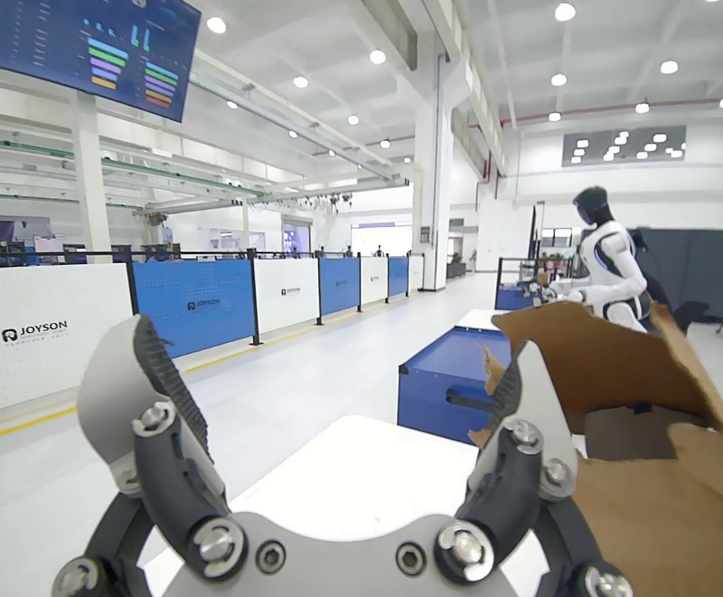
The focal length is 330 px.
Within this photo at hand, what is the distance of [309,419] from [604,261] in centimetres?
209.3

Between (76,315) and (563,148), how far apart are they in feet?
29.162

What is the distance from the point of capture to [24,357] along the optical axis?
200.2cm

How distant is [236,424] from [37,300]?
1.649 meters

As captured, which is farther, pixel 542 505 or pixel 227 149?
pixel 227 149

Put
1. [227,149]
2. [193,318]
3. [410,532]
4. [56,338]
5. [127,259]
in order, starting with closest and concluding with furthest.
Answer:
[410,532]
[56,338]
[127,259]
[193,318]
[227,149]

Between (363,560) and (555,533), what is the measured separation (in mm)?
48

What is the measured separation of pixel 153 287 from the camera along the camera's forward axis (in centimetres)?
279.4

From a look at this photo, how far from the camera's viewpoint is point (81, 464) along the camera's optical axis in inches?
62.40

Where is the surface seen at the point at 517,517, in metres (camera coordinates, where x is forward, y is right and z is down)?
(0.063, 0.032, 0.044)

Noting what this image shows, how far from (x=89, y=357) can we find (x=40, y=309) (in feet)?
1.626

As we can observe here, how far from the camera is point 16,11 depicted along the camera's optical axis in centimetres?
175.0

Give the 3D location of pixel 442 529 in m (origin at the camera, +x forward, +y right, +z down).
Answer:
(0.058, 0.015, 0.043)

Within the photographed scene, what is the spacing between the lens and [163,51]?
8.767 feet

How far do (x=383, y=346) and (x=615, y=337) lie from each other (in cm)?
368.9

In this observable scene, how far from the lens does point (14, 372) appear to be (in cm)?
195.3

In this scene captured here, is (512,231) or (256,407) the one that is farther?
(512,231)

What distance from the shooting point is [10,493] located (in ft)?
4.275

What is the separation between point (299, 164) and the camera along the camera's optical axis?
701.6 cm

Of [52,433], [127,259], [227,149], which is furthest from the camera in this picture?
[227,149]

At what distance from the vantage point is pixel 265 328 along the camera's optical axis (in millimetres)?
3982

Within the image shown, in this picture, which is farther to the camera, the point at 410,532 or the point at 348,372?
the point at 348,372

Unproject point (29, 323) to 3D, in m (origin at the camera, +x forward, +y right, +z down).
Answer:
(2.020, -2.284, 0.154)
